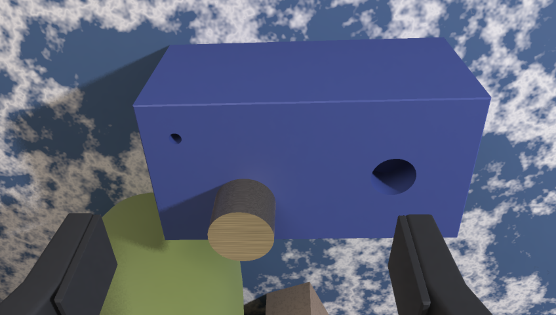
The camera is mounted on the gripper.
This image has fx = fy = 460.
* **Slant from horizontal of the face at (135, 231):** 84°
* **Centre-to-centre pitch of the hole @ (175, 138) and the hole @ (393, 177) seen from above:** 0.086 meters
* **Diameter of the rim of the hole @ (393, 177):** 0.018 meters
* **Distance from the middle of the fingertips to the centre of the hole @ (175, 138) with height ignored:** 0.035 meters
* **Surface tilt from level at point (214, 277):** 86°
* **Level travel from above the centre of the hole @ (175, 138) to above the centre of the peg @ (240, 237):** 0.040 meters
